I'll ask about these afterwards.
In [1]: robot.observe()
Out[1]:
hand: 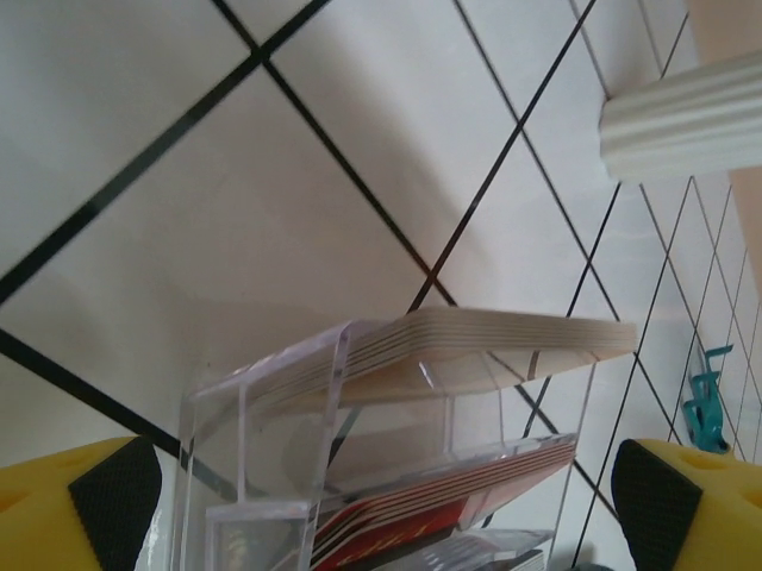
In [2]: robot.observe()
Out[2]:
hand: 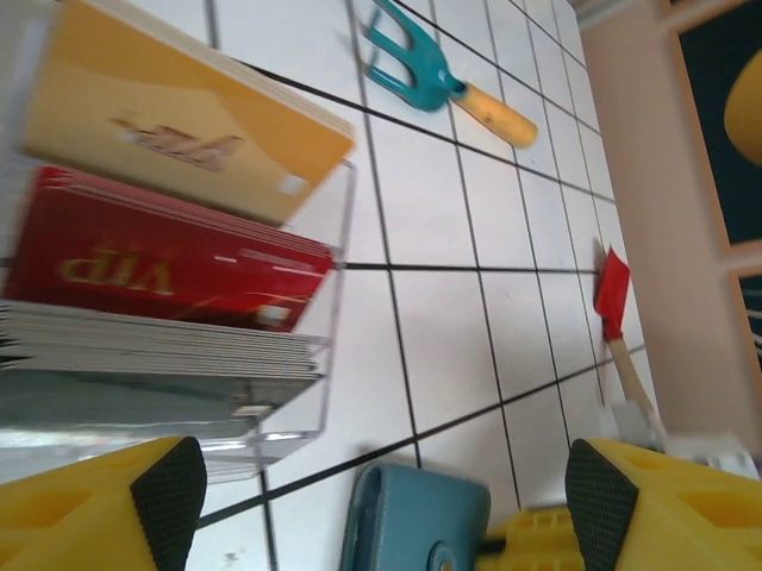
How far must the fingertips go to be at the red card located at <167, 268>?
0.086 m
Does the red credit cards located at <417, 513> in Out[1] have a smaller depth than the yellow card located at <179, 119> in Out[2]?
Yes
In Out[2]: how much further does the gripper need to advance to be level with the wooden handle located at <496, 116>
0.340 m
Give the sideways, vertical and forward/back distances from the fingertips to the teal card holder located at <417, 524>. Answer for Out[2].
Right by 0.017 m, down by 0.139 m and forward by 0.089 m
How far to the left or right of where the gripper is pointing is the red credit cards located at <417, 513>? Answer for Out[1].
Right by 0.007 m
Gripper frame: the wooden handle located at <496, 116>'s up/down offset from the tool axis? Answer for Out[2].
Up by 0.028 m
